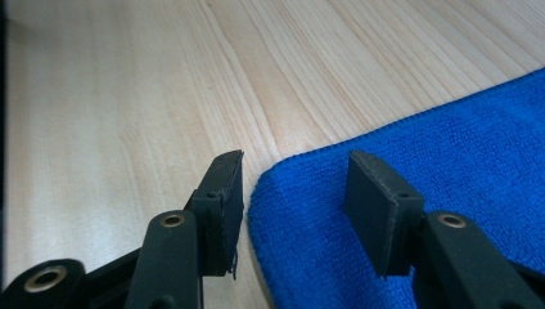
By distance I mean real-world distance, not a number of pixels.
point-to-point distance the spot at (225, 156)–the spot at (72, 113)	9.8cm.
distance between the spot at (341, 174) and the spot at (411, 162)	3.2cm.
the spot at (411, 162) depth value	12.2cm.
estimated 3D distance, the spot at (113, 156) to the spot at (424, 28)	17.9cm.
